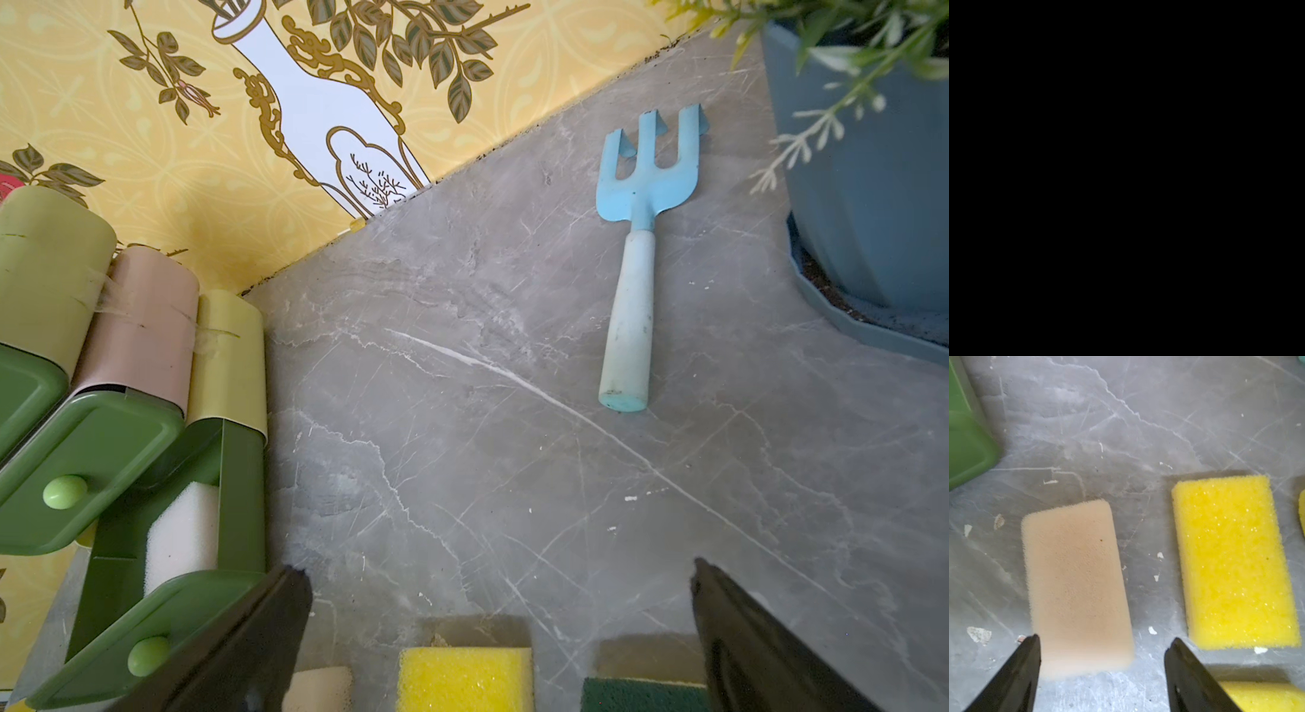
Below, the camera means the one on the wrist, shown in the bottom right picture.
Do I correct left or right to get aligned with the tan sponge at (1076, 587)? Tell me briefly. Left, that's it.
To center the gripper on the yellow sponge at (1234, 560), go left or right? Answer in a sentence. The answer is right.
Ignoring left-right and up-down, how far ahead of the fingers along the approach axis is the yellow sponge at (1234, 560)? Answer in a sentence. That'd be 6.9 centimeters.
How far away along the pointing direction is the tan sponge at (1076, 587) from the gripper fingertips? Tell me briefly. Approximately 6.2 centimeters.
